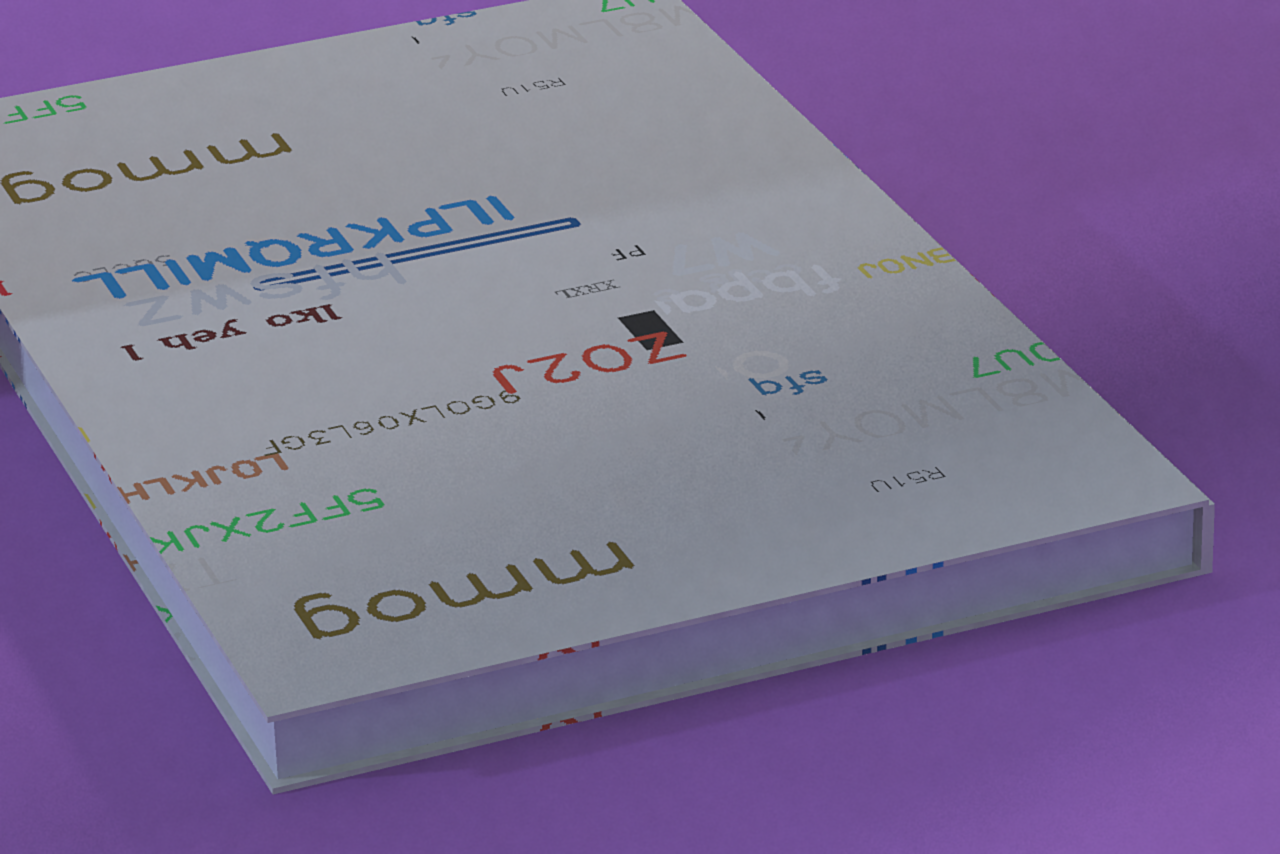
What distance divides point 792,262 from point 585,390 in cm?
5.6

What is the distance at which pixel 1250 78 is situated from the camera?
0.910 m

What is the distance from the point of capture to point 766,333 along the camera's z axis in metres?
0.796

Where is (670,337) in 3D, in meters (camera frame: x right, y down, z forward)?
(0.005, -0.015, 0.796)

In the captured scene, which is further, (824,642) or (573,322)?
(573,322)

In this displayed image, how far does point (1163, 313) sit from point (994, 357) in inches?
2.04

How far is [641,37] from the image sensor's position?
2.956 feet

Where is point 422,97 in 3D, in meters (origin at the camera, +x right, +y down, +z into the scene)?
(-0.039, -0.059, 0.880)

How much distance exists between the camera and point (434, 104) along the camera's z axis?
87.7 cm

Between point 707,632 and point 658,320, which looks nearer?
point 707,632

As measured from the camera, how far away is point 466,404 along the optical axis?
2.550ft

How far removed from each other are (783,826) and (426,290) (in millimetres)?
155

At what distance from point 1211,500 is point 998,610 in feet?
0.162

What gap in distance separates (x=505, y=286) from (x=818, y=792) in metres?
0.145

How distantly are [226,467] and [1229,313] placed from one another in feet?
0.584

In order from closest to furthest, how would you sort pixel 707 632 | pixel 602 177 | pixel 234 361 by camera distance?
pixel 707 632 < pixel 234 361 < pixel 602 177

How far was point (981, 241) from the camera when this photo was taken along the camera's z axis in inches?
33.58

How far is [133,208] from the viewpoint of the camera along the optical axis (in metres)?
0.843

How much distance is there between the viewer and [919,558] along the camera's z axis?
73.1 cm

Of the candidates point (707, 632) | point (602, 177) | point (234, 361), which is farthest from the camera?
point (602, 177)

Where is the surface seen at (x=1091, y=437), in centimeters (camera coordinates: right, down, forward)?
(7.0, 0.2, 76.3)

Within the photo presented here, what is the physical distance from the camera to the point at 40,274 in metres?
0.822
